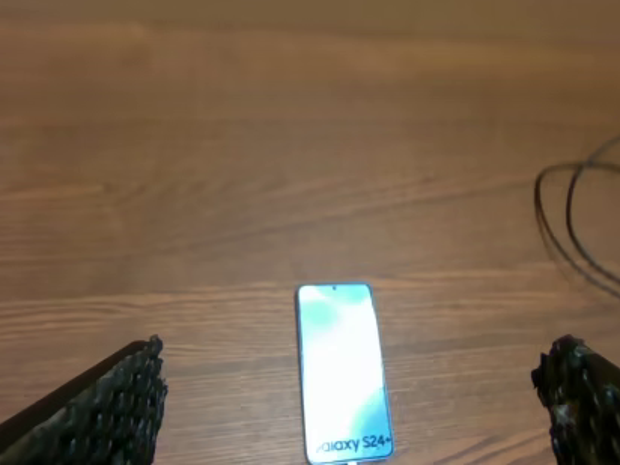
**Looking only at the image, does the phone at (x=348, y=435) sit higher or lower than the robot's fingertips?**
Lower.

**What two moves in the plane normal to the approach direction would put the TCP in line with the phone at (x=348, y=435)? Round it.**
Right 0in, then down 12in.

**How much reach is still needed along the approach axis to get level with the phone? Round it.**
8in.

